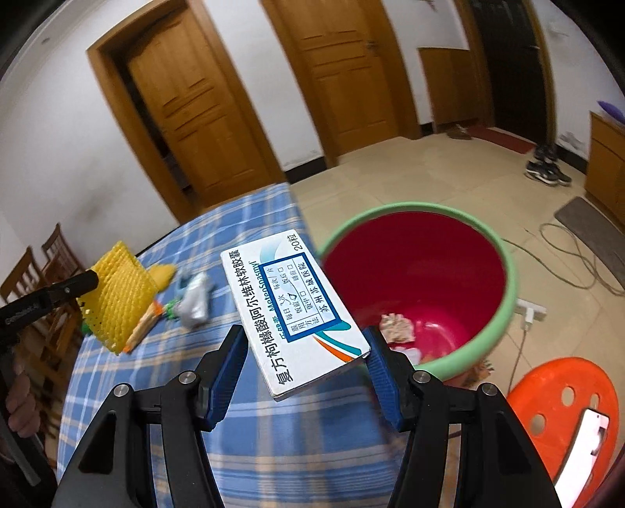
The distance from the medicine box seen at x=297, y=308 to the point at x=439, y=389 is 7 cm.
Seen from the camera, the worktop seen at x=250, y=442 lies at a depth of 15 cm.
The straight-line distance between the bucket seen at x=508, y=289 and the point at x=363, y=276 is 24 cm.
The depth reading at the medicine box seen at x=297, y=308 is 11 cm.
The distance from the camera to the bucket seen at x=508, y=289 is 16 cm.
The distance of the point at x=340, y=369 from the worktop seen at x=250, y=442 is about 12 cm.
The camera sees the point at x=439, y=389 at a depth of 7 cm.
